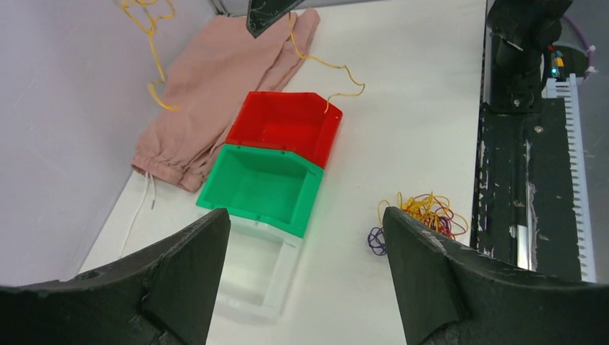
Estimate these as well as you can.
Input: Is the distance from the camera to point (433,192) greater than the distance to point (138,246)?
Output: nope
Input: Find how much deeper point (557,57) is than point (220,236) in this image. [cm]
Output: 37.8 centimeters
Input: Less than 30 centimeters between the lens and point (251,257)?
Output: nope
